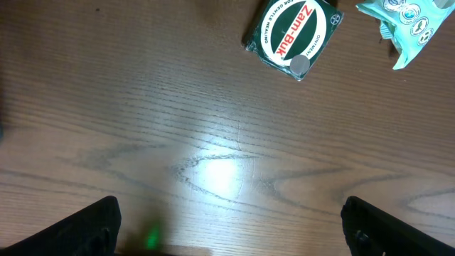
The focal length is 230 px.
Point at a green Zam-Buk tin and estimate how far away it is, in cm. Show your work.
Location: (297, 23)
Edge pixels: (264, 12), (321, 49)
Span in pixels = sqrt((321 - 264)**2 + (49 - 12)**2) = 68 px
Physical span ~ 5.8 cm
Distance = focal length * physical span / span in pixels = 230 * 5.8 / 68 = 19.6 cm
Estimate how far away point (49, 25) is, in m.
0.205
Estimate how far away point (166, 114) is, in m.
0.246
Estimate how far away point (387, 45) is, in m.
0.221
